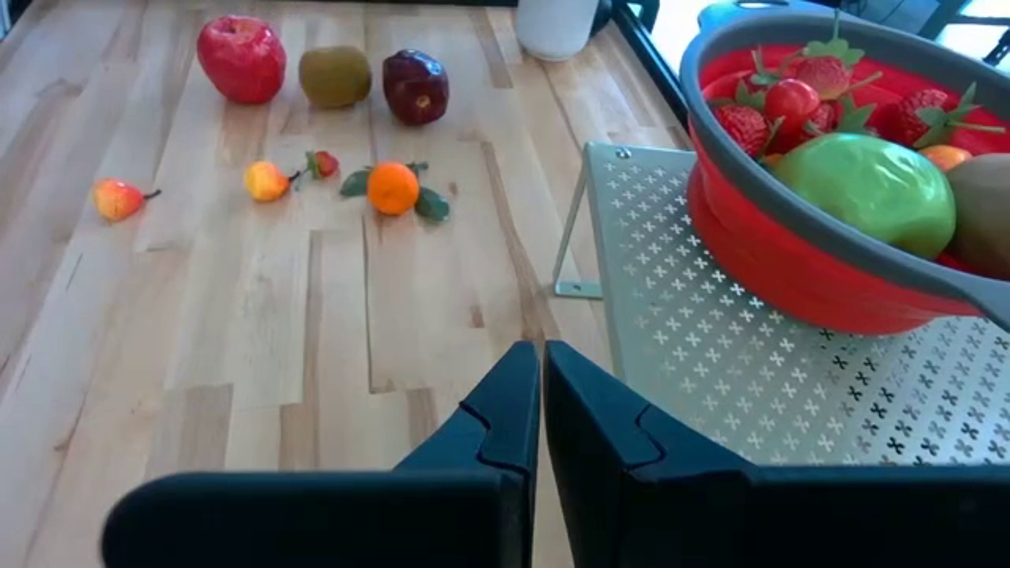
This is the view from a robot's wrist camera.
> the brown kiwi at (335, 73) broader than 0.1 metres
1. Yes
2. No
2
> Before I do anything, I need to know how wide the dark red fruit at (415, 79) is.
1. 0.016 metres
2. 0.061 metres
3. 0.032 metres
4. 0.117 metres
2
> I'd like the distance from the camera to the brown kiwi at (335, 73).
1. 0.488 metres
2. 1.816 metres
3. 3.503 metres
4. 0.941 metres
1
